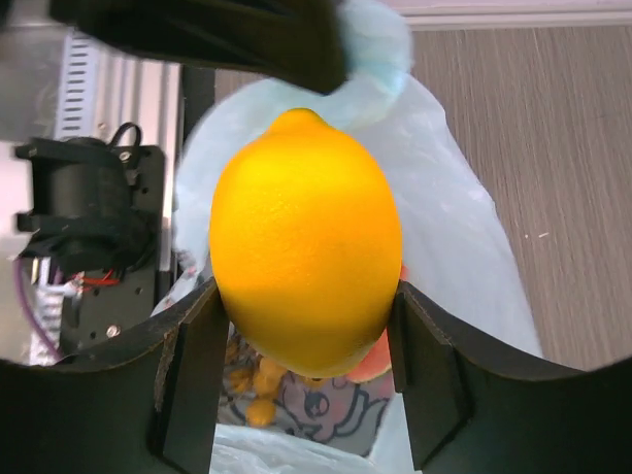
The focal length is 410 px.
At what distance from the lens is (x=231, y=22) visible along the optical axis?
0.108m

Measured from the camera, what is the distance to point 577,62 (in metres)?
0.441

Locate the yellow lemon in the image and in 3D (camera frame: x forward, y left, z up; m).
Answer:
(304,267), at (0.112, 0.003, -0.008)

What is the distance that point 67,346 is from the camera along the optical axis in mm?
373

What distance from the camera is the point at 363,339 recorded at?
12.4 cm

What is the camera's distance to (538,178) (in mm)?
410

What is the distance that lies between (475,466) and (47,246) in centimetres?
29.0

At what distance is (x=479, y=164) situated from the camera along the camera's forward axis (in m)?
0.414

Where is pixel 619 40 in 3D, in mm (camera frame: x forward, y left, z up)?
(447, -340, 221)

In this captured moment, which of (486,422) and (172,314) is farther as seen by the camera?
(172,314)

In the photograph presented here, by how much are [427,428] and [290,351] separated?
4.7 cm

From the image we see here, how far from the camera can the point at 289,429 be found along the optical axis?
1.180 ft

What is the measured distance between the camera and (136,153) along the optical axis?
16.29 inches

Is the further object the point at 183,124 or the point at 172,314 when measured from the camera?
the point at 183,124

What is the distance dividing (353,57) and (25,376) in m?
0.121

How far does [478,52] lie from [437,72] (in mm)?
55

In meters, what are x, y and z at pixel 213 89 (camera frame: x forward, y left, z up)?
(0.439, 0.111, 0.160)

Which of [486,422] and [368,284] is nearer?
[486,422]
